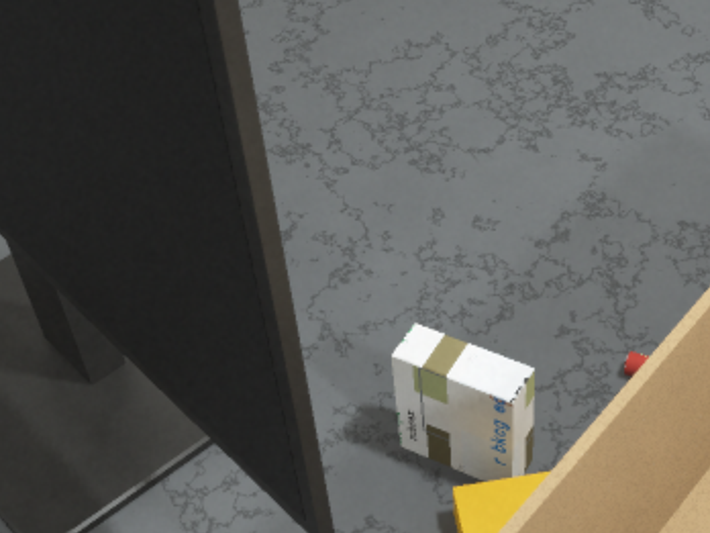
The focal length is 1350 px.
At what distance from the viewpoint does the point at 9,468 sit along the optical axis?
783mm

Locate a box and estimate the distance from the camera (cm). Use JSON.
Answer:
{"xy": [464, 405], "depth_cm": 71.7}

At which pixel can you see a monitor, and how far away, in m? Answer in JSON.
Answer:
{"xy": [76, 154], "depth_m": 0.563}

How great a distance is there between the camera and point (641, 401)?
1.942 ft

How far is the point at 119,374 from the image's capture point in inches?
32.50

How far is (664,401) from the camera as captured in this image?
2.033 feet
